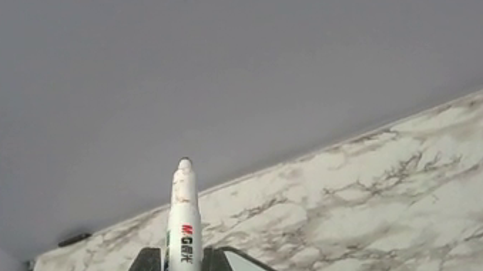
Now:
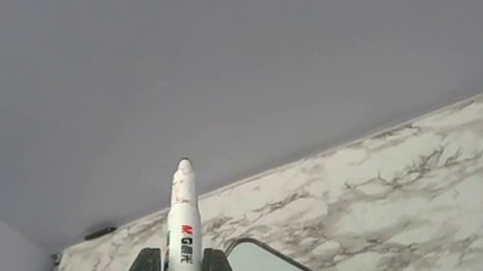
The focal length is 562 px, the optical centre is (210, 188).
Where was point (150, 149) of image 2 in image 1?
[125, 154]
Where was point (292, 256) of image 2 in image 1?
[271, 263]
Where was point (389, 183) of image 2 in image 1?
[368, 188]
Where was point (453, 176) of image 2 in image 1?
[432, 181]
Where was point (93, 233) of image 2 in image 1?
[67, 239]
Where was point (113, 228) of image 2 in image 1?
[87, 235]
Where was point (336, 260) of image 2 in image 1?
[316, 267]
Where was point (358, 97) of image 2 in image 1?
[336, 102]
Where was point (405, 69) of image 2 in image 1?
[383, 73]
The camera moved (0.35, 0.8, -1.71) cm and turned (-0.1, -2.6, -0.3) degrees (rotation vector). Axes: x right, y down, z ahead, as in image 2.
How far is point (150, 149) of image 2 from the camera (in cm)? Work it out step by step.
Same point in image 1: (125, 154)
Lens distortion: small
Without the rotation = (125, 154) rotated by (0.1, 2.6, 0.3) degrees = (151, 153)
Disparity in y = 153 - 149 = 4 px, too small to triangulate
Depth ≈ 98.3 cm
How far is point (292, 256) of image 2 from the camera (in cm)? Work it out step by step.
Same point in image 1: (271, 263)
Lens distortion: small
Without the rotation = (271, 263) rotated by (0.1, 2.6, 0.3) degrees = (297, 263)
Disparity in y = 263 - 256 = 7 px, too small to triangulate
Depth ≈ 83.2 cm
